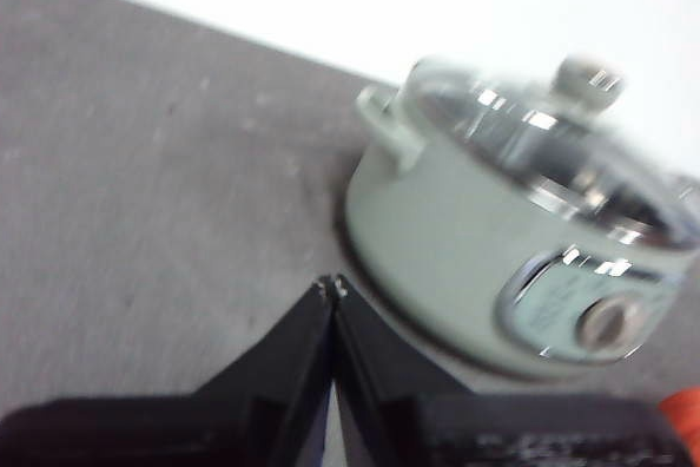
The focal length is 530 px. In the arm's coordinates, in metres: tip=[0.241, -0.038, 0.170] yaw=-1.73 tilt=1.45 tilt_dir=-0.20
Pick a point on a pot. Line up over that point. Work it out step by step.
Pot: at (501, 244)
Where the gripper would land: below the image
Gap right in the image ≈ 0.133 m
Gap up in the image ≈ 0.167 m
Image right, in the arm's axes = (cos(yaw), sin(yaw)) = (cos(-1.73), sin(-1.73)) = (-0.159, -0.987)
Image up, in the arm's axes = (-sin(yaw), cos(yaw)) = (0.987, -0.159)
Move = gap right × image right + gap up × image up = 0.133 × (-0.159, -0.987) + 0.167 × (0.987, -0.159) = (0.144, -0.158) m
Target = tip + move = (0.241, -0.038) + (0.144, -0.158) = (0.385, -0.196) m
Length of the move = √(0.144² + (-0.158)²) = 0.214 m
Already lined up (within 0.02 m)? 0.214 ≥ 0.02, so no
